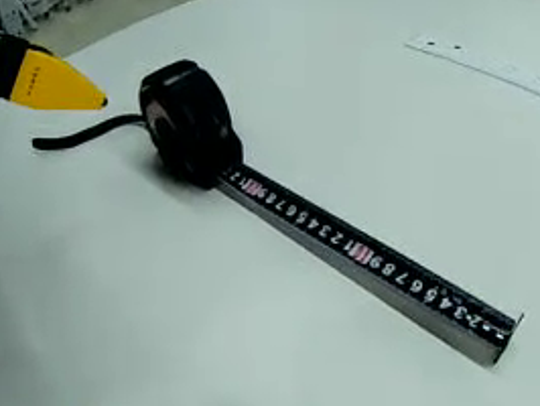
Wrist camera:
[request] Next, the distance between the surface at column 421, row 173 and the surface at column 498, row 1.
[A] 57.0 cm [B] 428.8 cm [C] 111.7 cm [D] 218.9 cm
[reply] A
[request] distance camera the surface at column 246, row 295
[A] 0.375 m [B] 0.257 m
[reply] B
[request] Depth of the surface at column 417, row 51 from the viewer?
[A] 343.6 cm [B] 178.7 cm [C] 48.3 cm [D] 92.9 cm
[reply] C
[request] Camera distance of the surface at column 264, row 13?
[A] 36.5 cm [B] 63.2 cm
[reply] B
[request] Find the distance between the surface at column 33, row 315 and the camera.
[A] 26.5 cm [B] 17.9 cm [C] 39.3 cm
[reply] A
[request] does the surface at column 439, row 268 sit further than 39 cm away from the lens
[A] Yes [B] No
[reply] B
